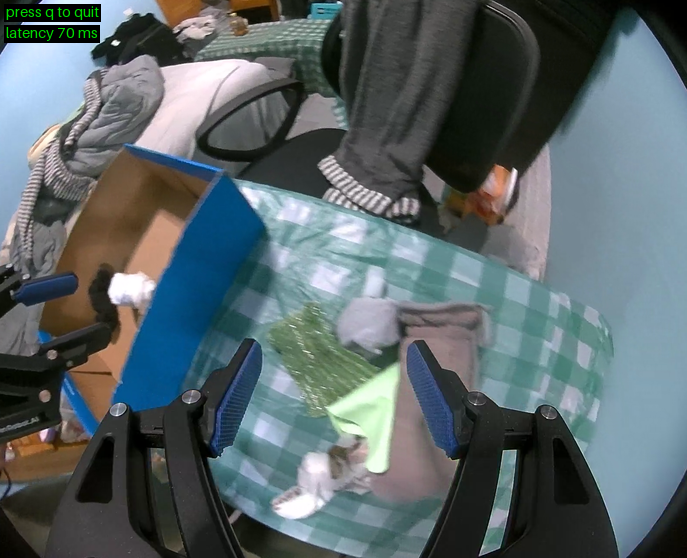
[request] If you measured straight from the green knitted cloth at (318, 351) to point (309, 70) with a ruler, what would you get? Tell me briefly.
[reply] That's roughly 60.2 inches.
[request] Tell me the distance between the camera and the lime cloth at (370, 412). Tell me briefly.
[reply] Somewhere near 8.5 inches.
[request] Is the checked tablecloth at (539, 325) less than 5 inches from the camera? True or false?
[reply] False.
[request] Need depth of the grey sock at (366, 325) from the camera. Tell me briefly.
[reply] That's 9.0 inches.
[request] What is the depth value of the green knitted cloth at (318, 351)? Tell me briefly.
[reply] Estimated at 9.3 inches.
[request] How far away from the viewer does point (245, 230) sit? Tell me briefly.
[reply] Estimated at 10.7 inches.
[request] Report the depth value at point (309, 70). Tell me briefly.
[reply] Estimated at 45.0 inches.
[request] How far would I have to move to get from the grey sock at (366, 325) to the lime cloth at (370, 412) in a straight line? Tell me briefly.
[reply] approx 3.1 inches
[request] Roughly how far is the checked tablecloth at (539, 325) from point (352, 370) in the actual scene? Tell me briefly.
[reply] I get 8.9 inches.
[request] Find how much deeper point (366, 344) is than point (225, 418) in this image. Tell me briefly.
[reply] 5.9 inches behind.
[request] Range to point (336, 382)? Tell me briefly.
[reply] 9.3 inches, roughly.
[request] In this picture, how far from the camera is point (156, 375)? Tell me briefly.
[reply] 8.2 inches.
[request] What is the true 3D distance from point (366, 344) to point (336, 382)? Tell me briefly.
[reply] About 2.0 inches.
